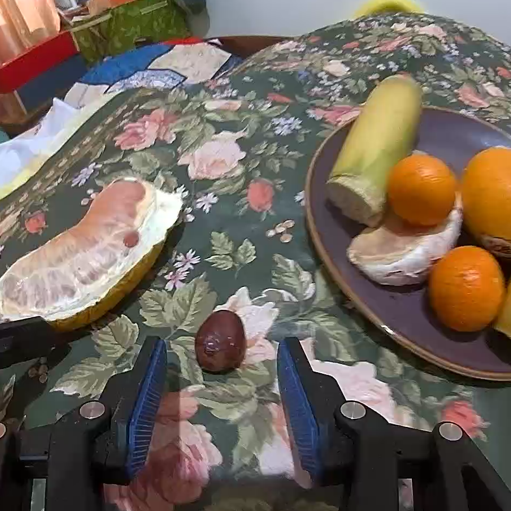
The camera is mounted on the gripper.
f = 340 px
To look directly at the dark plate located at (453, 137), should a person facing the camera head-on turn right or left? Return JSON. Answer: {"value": "left"}
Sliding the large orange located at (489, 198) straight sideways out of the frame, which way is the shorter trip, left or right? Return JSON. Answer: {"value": "right"}
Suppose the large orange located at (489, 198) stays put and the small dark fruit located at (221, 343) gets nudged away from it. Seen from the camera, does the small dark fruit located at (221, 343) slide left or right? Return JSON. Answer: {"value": "left"}
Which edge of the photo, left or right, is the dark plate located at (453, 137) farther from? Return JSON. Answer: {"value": "left"}
